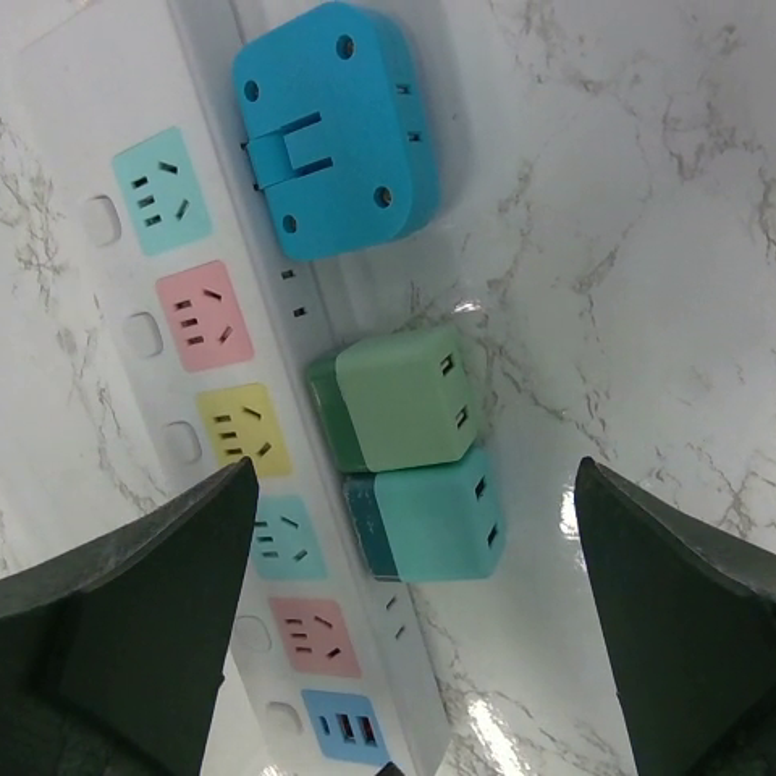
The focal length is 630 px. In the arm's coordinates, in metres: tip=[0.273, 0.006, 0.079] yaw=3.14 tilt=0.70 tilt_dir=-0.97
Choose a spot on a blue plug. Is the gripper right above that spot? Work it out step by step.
Blue plug: pixel (330, 96)
Spot straight below the gripper: (506, 394)
Error right in the image ~ -0.043 m
Error up in the image ~ 0.090 m
Image right, in the arm's axes = (cos(yaw), sin(yaw)) = (cos(3.14), sin(3.14)) = (-1.000, 0.002)
Image up, in the arm's axes = (-sin(yaw), cos(yaw)) = (-0.002, -1.000)
Move = error right * image right + error up * image up = -0.043 * (-1.000, 0.002) + 0.090 * (-0.002, -1.000) = (0.043, -0.090) m
Target = tip + move = (0.273, 0.006) + (0.043, -0.090) = (0.316, -0.084) m
Length of the move = sqrt(0.043**2 + (-0.090)**2) = 0.100 m
Lined up (within 0.02 m)? 0.100 >= 0.02, so no
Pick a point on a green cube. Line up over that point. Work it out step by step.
Green cube: pixel (398, 388)
Spot straight below the gripper: (506, 394)
Error right in the image ~ -0.025 m
Error up in the image ~ 0.006 m
Image right, in the arm's axes = (cos(yaw), sin(yaw)) = (cos(3.14), sin(3.14)) = (-1.000, 0.002)
Image up, in the arm's axes = (-sin(yaw), cos(yaw)) = (-0.002, -1.000)
Move = error right * image right + error up * image up = -0.025 * (-1.000, 0.002) + 0.006 * (-0.002, -1.000) = (0.025, -0.006) m
Target = tip + move = (0.273, 0.006) + (0.025, -0.006) = (0.298, 0.000) m
Length of the move = sqrt(0.025**2 + (-0.006)**2) = 0.026 m
Lined up to begin with (within 0.02 m)? 0.026 >= 0.02, so no
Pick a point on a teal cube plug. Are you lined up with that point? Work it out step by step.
Teal cube plug: pixel (430, 521)
Spot straight below the gripper: (506, 394)
Error right in the image ~ -0.015 m
Error up in the image ~ -0.038 m
Image right, in the arm's axes = (cos(yaw), sin(yaw)) = (cos(3.14), sin(3.14)) = (-1.000, 0.002)
Image up, in the arm's axes = (-sin(yaw), cos(yaw)) = (-0.002, -1.000)
Move = error right * image right + error up * image up = -0.015 * (-1.000, 0.002) + (-0.038) * (-0.002, -1.000) = (0.015, 0.038) m
Target = tip + move = (0.273, 0.006) + (0.015, 0.038) = (0.288, 0.044) m
Length of the move = sqrt(0.015**2 + 0.038**2) = 0.041 m
Lined up (within 0.02 m)? 0.041 >= 0.02, so no
